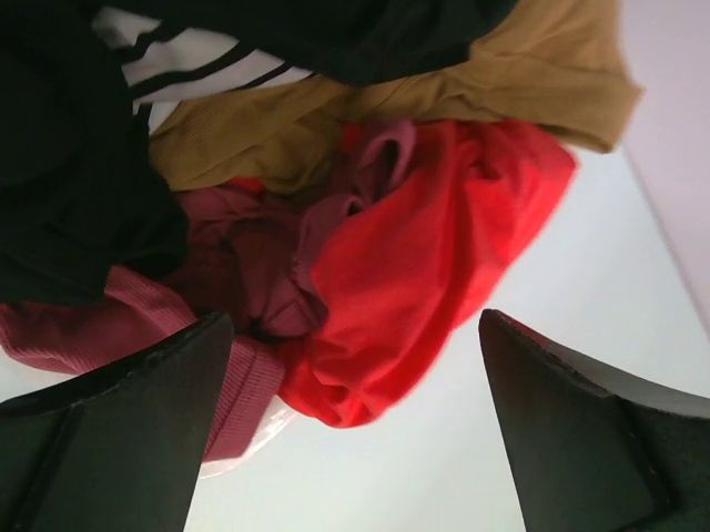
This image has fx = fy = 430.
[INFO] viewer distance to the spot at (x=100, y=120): 133 mm
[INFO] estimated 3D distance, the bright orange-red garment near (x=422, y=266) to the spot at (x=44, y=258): 145 mm
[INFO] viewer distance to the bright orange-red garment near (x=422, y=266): 198 mm
